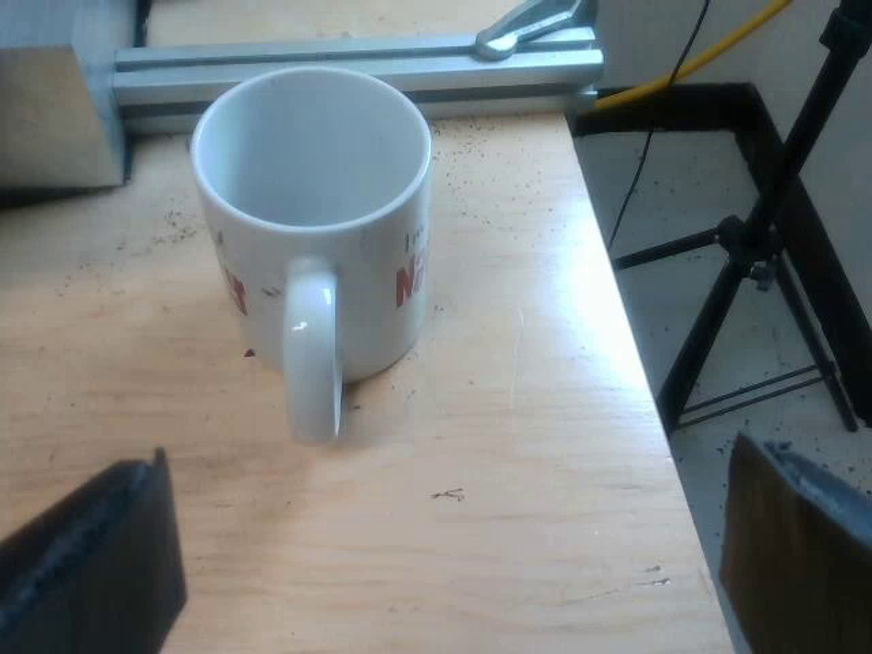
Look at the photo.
* **the white mug measured width (mm):** 75
* **depth at the white mug (mm):** 359
* **the white mug span (mm):** 122
